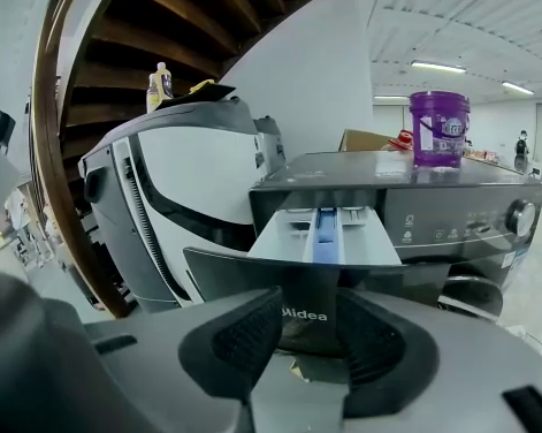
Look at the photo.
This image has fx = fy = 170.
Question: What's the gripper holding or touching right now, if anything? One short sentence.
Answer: The gripper doesn't appear to be holding anything, though its fingertips are close to the front panel of the open drawer.

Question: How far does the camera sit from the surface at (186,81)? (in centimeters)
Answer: 137.6

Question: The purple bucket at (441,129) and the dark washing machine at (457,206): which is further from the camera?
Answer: purple bucket

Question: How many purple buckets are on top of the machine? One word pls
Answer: One

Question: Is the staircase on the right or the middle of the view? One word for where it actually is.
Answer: Left

